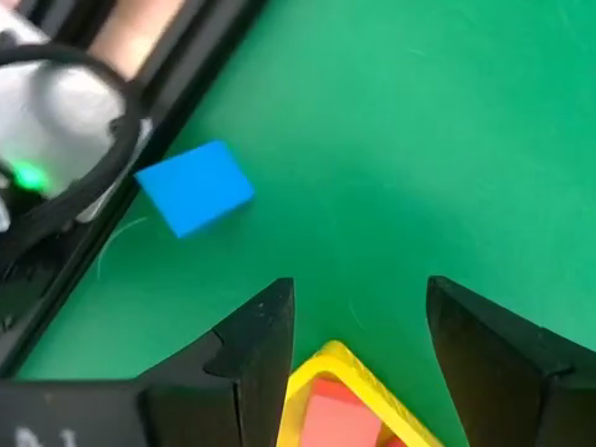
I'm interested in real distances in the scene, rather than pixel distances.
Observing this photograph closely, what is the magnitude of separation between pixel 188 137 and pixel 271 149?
0.04 m

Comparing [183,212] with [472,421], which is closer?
[472,421]

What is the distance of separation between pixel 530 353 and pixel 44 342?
0.20 m

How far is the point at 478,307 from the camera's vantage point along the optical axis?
8.0cm

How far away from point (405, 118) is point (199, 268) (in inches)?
4.15

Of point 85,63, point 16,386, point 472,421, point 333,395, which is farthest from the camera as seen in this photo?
point 333,395

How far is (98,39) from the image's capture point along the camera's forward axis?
0.501ft

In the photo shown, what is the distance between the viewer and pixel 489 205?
15.8 centimetres

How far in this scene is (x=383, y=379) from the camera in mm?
171

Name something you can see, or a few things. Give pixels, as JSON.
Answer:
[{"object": "yellow tray", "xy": [347, 371]}]

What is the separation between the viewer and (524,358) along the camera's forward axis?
0.195 feet

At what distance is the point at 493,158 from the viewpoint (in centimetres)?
15.6

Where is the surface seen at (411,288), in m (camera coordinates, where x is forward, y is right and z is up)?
(0.167, 0.048, -0.027)

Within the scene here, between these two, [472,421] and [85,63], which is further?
[85,63]

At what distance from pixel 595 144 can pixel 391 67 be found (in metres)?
0.09

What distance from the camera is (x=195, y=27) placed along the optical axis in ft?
0.47

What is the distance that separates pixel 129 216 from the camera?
17.5cm

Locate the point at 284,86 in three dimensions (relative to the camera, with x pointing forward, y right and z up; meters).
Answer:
(0.161, -0.005, 0.055)
